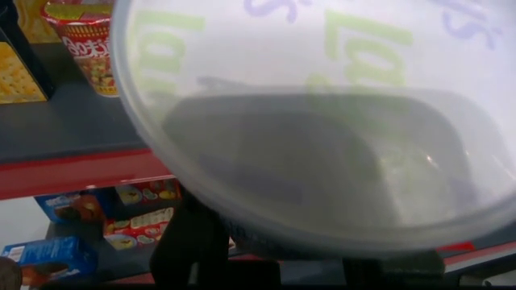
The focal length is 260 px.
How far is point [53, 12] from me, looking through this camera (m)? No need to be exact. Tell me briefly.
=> The distance between the lens and point [53, 12] is 0.26 meters.
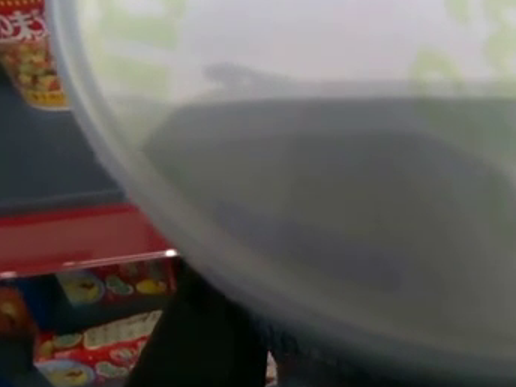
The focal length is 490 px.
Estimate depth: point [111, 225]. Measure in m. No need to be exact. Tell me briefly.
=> The camera depth at point [111, 225] is 0.32 meters.
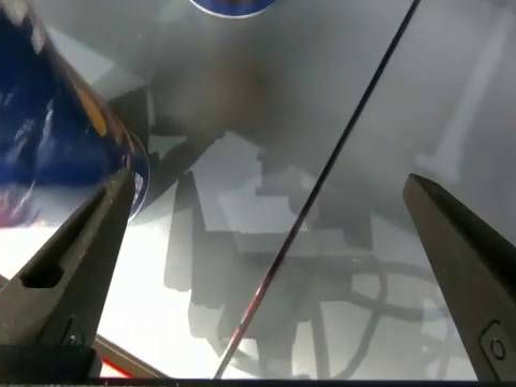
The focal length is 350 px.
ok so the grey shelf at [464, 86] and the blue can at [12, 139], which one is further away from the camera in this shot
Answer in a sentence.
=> Of the two, the grey shelf at [464, 86] and the blue can at [12, 139], the farther is the grey shelf.
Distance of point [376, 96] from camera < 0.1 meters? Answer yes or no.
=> No.
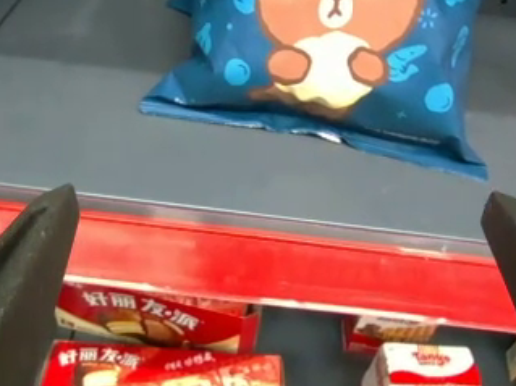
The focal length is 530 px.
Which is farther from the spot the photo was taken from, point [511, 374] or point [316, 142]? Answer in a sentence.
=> Between point [511, 374] and point [316, 142], the object deeper in the scene is point [511, 374].
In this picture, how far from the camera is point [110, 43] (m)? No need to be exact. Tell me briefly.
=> Looking through the camera, point [110, 43] is about 0.38 meters away.
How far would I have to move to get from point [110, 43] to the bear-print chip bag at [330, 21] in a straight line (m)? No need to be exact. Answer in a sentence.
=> From point [110, 43] to the bear-print chip bag at [330, 21] it is 0.18 meters.
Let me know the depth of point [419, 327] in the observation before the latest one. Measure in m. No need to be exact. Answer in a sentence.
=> The picture puts point [419, 327] in the observation before the latest one at a depth of 0.19 meters.
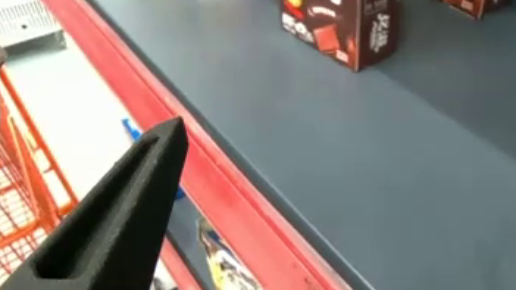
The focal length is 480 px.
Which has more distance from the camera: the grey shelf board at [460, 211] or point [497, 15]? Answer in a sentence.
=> Measured from the camera, the farther of point [497, 15] and the grey shelf board at [460, 211] is point [497, 15].
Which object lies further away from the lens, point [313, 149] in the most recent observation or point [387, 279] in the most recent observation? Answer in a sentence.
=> Between point [313, 149] in the most recent observation and point [387, 279] in the most recent observation, the one lying at greater depth is point [313, 149] in the most recent observation.
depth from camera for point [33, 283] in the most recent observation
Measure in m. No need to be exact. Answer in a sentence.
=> The distance between the camera and point [33, 283] in the most recent observation comes out to 0.08 meters.
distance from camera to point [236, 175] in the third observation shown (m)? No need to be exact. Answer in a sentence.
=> Relative to the camera, point [236, 175] in the third observation shown sits at a depth of 0.20 meters.
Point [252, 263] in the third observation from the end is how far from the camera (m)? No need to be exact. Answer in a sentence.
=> Point [252, 263] in the third observation from the end has a depth from the camera of 0.19 meters.
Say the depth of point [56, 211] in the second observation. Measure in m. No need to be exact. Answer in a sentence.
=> Along the camera's viewing axis, point [56, 211] in the second observation is 0.32 meters out.
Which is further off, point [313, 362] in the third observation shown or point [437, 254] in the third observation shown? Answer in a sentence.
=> Between point [313, 362] in the third observation shown and point [437, 254] in the third observation shown, the object deeper in the scene is point [313, 362] in the third observation shown.
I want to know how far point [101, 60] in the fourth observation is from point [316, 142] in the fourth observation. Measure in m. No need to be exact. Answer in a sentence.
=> A straight line from point [101, 60] in the fourth observation to point [316, 142] in the fourth observation would be 0.16 meters long.
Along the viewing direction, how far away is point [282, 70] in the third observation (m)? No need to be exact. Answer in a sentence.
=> The depth of point [282, 70] in the third observation is 0.22 meters.
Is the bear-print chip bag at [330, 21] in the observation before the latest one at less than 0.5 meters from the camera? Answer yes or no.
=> Yes.
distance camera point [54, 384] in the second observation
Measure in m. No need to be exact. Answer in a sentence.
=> The camera depth at point [54, 384] in the second observation is 0.62 meters.
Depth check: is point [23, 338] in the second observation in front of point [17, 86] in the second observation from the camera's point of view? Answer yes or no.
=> No.
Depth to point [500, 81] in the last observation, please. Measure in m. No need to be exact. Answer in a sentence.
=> The estimated depth of point [500, 81] in the last observation from the camera is 0.32 meters.
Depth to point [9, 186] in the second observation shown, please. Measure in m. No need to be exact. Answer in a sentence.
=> Point [9, 186] in the second observation shown sits 0.33 meters from the camera.
